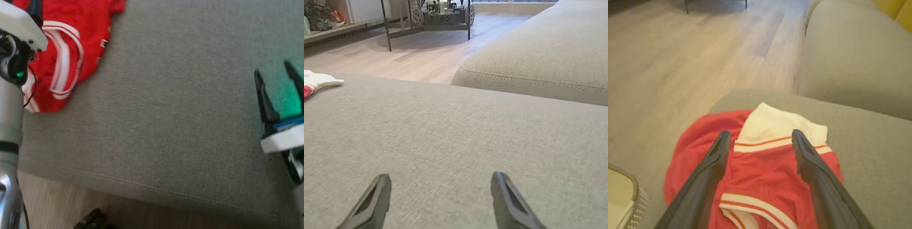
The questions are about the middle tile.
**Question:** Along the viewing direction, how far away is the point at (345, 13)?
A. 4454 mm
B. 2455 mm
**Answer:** B. 2455 mm

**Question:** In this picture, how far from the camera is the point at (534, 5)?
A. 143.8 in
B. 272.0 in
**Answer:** A. 143.8 in

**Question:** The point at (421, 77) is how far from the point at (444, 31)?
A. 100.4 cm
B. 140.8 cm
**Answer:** B. 140.8 cm

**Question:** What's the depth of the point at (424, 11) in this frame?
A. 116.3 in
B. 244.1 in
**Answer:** A. 116.3 in

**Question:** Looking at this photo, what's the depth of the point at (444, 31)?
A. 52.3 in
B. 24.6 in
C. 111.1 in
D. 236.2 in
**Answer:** C. 111.1 in

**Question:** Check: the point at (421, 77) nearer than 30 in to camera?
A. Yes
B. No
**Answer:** B. No

